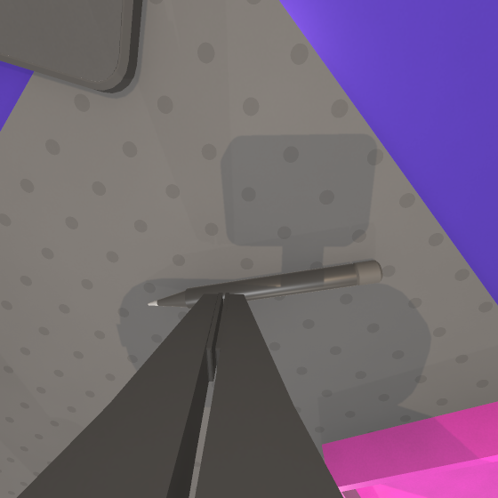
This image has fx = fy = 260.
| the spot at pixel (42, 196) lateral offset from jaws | left: 3 inches |
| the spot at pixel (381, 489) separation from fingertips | 6 inches |
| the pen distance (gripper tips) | 1 inch |
